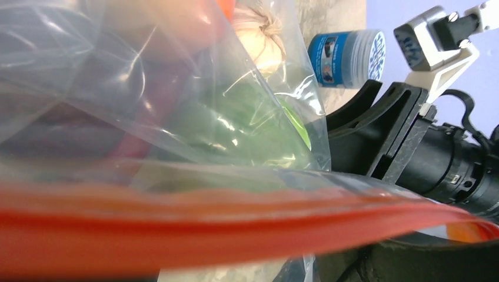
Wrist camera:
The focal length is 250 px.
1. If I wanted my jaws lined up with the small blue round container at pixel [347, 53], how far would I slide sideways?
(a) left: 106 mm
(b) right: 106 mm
b
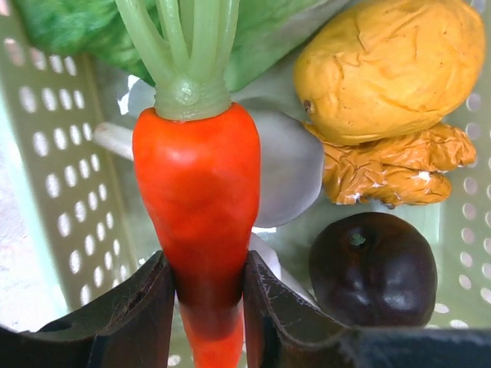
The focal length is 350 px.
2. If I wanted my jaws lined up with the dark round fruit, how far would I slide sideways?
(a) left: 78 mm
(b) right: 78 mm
b
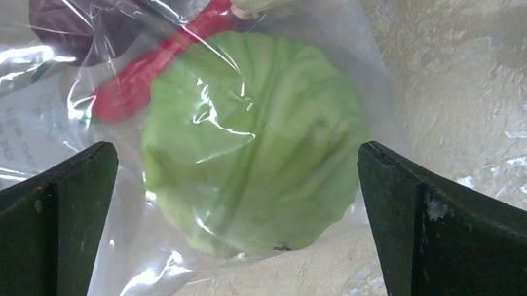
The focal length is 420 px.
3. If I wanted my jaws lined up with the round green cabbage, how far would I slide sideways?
Right: 8 mm
